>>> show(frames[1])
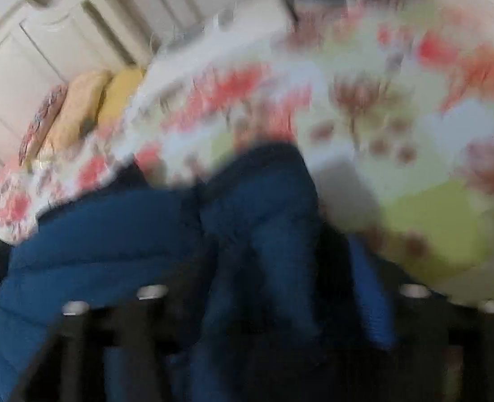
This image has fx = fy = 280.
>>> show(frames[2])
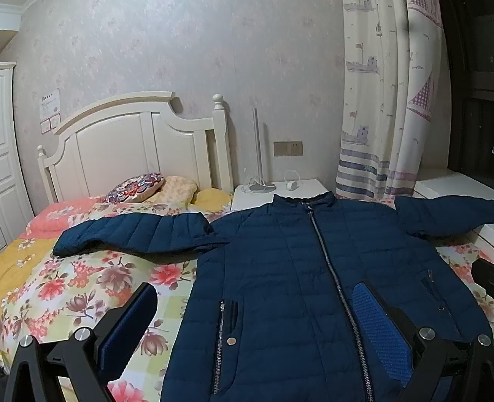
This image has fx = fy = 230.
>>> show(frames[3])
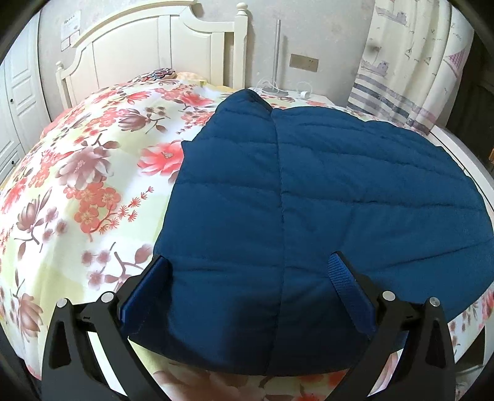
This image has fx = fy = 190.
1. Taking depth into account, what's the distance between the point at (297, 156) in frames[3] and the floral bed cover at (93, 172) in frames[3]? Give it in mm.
Best guess: 224 millimeters.
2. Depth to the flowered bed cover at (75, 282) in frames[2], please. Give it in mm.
371 millimeters.
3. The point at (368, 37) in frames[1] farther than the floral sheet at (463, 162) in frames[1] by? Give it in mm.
102 millimeters behind.
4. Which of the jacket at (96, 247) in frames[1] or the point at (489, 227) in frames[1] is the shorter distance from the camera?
The point at (489, 227) in frames[1] is the nearer one.
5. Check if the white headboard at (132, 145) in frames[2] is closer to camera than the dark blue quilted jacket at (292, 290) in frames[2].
no
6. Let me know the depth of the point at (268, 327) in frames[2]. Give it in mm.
The point at (268, 327) in frames[2] sits about 290 millimeters away.
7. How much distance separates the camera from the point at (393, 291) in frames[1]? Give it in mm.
About 76 millimeters from the camera.
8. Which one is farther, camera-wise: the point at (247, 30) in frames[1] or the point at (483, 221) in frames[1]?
My answer is the point at (247, 30) in frames[1].
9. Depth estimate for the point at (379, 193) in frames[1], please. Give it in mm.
Roughly 165 millimeters from the viewpoint.
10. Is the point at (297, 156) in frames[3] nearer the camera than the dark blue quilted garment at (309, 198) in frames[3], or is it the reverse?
It looks like the dark blue quilted garment at (309, 198) in frames[3] is nearer.
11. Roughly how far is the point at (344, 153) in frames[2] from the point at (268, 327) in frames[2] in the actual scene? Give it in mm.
approx 1040 millimeters
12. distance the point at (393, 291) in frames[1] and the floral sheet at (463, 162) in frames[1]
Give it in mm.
It comes to 131 millimeters.
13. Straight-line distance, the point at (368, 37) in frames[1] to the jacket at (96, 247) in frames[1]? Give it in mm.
It comes to 329 millimeters.
